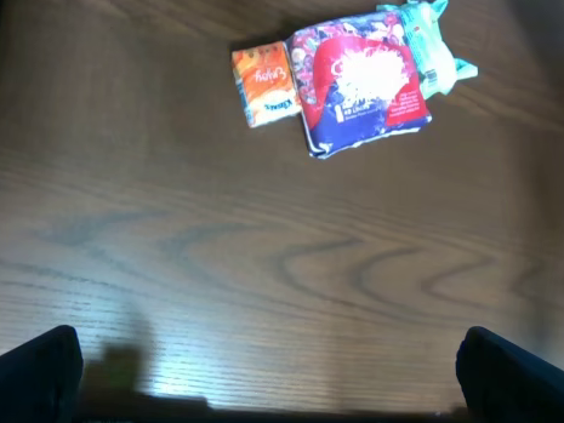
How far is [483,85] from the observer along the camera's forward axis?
0.505 metres

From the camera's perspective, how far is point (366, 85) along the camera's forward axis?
0.389 m

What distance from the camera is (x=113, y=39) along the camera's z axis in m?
0.375

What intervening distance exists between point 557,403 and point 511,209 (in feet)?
1.718

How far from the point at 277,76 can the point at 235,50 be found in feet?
0.207

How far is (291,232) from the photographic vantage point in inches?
17.04

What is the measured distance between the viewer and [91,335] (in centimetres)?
37.5

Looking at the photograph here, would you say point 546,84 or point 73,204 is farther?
point 546,84

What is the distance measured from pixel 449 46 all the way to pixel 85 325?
1.704ft

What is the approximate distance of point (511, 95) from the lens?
51.9 centimetres

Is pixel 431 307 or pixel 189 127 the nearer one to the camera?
pixel 189 127

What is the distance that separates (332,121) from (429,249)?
21.2cm

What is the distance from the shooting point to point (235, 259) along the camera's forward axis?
41.5 cm

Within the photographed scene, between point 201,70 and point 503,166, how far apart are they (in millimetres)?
397

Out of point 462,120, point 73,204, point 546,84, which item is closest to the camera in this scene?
point 73,204

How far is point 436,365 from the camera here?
491 millimetres

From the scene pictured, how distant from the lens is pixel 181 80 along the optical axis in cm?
39.5

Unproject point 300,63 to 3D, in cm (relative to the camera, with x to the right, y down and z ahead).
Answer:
(1.7, -14.2, 37.8)

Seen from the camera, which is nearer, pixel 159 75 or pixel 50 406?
pixel 50 406

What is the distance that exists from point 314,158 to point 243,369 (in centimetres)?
24.1

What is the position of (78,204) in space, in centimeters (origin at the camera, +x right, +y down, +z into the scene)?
(-19.5, -0.7, 36.9)

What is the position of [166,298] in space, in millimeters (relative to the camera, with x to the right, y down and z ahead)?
(-117, 88, 395)

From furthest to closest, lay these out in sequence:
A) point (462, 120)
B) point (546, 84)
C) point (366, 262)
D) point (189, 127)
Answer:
1. point (546, 84)
2. point (462, 120)
3. point (366, 262)
4. point (189, 127)
